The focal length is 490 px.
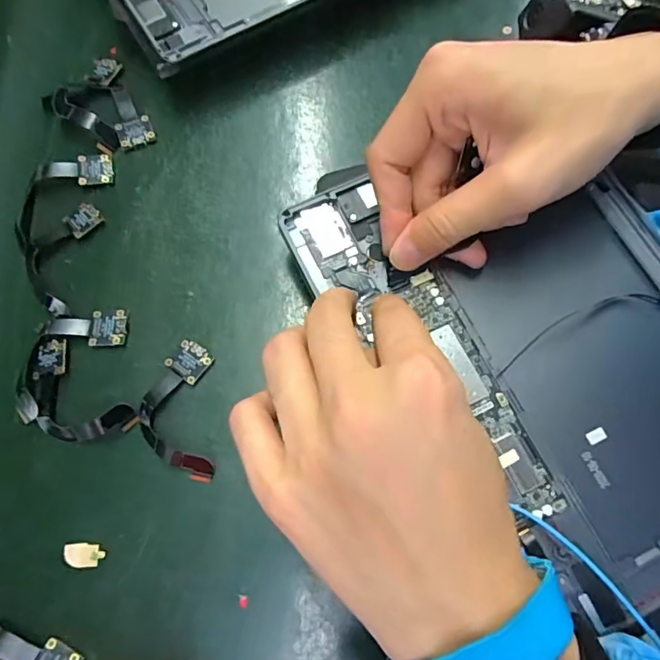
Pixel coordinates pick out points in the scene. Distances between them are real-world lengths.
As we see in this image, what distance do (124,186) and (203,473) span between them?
174 mm

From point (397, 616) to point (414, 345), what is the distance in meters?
0.087

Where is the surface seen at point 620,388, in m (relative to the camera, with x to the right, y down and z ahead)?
(0.140, 0.028, 0.238)

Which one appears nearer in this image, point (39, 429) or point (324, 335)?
point (324, 335)

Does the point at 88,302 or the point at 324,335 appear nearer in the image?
the point at 324,335

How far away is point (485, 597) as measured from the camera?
0.507 feet

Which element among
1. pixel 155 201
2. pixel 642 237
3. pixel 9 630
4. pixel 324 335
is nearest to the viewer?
pixel 324 335

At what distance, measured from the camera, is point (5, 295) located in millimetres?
272

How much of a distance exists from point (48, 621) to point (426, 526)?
187mm

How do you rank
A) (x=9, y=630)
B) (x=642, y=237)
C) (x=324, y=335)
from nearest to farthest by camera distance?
(x=324, y=335)
(x=9, y=630)
(x=642, y=237)

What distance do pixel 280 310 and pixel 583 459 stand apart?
0.165 metres

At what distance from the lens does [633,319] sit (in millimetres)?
246

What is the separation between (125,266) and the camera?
10.91 inches

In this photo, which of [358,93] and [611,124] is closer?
[611,124]

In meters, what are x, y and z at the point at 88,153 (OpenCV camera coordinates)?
(-0.144, -0.106, 0.295)

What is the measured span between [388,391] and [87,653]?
0.192 meters

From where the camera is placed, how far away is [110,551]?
23.5cm

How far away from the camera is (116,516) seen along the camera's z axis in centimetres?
24.0

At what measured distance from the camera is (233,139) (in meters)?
0.302

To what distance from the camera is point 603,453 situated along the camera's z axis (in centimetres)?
22.5

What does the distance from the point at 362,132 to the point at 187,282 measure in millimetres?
142

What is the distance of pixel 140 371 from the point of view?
26.0cm

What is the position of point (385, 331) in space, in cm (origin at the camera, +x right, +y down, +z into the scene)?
(2.0, 0.0, 18.0)
